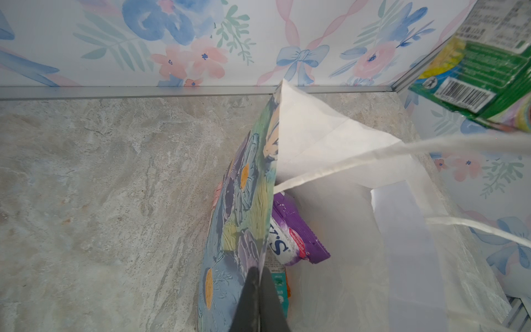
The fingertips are 0.25 m off the table.
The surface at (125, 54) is 0.05 m above the table.
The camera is 0.35 m above the table.
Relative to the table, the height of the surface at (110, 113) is 0.00 m.
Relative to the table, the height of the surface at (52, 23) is 0.09 m.
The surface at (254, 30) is 0.12 m above the table.
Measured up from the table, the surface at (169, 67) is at 0.03 m.
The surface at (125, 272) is 0.00 m above the table.
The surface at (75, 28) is 0.09 m above the table.
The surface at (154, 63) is 0.04 m above the table.
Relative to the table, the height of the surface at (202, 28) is 0.11 m.
